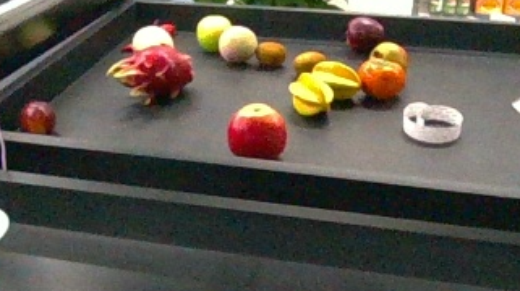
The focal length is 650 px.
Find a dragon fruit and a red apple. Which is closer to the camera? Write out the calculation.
Dragon fruit: at (153, 70), depth ≈ 117.8 cm
Red apple: at (258, 130), depth ≈ 99.6 cm
Depths: 99.6 < 117.8
Closer to the camera: red apple
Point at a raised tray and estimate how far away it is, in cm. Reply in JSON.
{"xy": [480, 170], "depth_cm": 98.6}
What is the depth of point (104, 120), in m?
1.154
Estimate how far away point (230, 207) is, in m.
0.797
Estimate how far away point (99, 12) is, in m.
1.465
